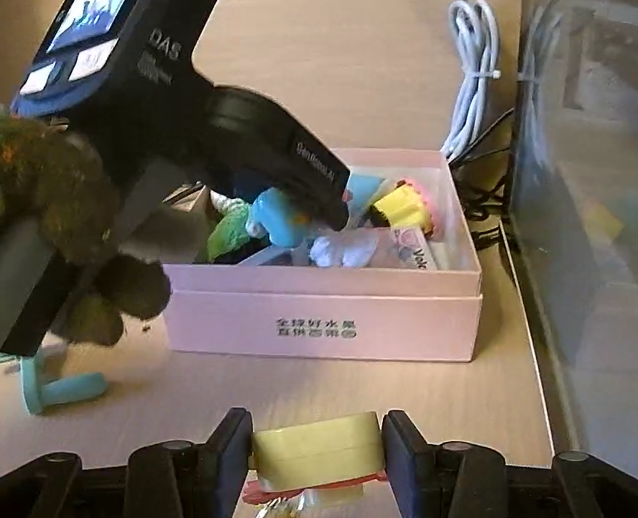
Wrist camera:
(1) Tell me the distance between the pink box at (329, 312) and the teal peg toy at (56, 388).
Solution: Approximately 17.7 cm
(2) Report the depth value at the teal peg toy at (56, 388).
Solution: Approximately 30.3 cm
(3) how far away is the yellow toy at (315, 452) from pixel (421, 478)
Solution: Approximately 3.1 cm
